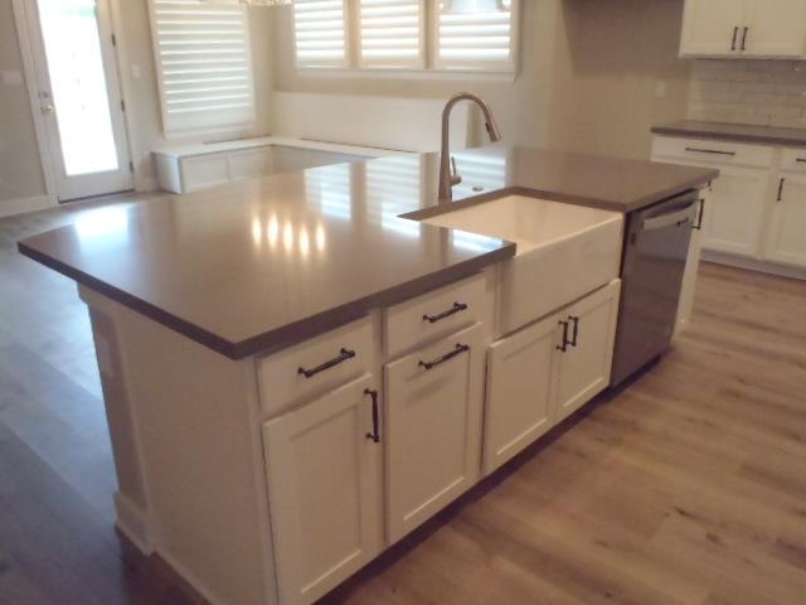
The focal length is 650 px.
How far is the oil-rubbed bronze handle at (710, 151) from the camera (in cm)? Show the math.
Opposite edges: (684, 148), (735, 154)
Actual span ≈ 34.6 cm
Span in the image = √((735 - 684)² + (154 - 148)²) = 51 px
Distance = focal length × actual span / span in the image = 650 × 34.6 / 51 = 441.0 cm
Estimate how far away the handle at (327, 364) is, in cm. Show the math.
Opposite edges: (298, 375), (354, 350)
Actual span ≈ 14.0 cm
Span in the image = √((354 - 298)² + (375 - 350)²) = 61 px
Distance = focal length × actual span / span in the image = 650 × 14.0 / 61 = 149.2 cm
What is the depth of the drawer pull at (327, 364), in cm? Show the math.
Opposite edges: (299, 375), (354, 350)
Actual span ≈ 13.9 cm
Span in the image = √((354 - 299)² + (375 - 350)²) = 60 px
Distance = focal length × actual span / span in the image = 650 × 13.9 / 60 = 150.6 cm
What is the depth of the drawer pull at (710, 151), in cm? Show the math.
Opposite edges: (684, 149), (735, 154)
Actual span ≈ 34.5 cm
Span in the image = √((735 - 684)² + (154 - 149)²) = 51 px
Distance = focal length × actual span / span in the image = 650 × 34.5 / 51 = 439.7 cm
